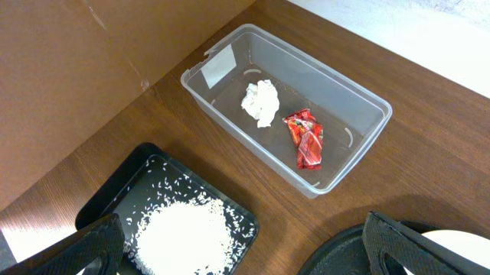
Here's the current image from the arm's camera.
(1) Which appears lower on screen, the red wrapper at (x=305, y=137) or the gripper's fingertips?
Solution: the gripper's fingertips
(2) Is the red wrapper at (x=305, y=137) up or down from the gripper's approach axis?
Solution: down
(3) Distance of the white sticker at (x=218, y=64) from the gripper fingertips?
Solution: ~44.6 centimetres
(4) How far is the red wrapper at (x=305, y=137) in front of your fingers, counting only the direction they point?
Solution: ~32.1 centimetres
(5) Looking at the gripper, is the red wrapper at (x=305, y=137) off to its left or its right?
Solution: right
